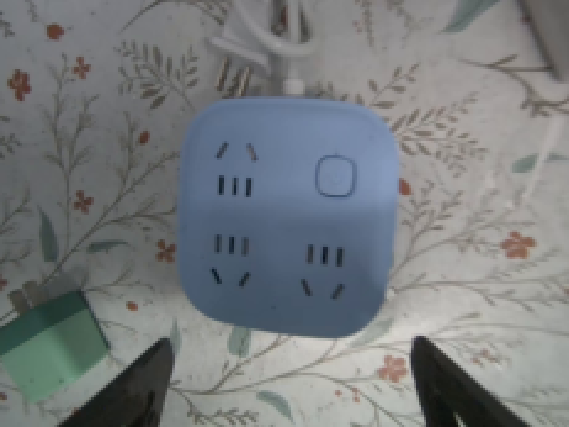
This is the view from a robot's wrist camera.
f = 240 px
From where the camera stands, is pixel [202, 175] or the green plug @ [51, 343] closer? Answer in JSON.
{"estimate": "pixel [202, 175]"}
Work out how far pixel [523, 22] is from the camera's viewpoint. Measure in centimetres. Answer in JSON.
{"estimate_cm": 11}
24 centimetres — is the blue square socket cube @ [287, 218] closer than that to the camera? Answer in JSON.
{"estimate": true}
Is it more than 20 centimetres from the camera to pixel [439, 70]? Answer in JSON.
{"estimate": false}
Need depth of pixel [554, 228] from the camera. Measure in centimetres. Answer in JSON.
{"estimate_cm": 11}
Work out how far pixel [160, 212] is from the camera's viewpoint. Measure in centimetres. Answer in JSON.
{"estimate_cm": 15}
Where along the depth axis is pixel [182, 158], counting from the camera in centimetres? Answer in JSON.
{"estimate_cm": 11}
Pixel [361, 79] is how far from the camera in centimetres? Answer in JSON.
{"estimate_cm": 12}
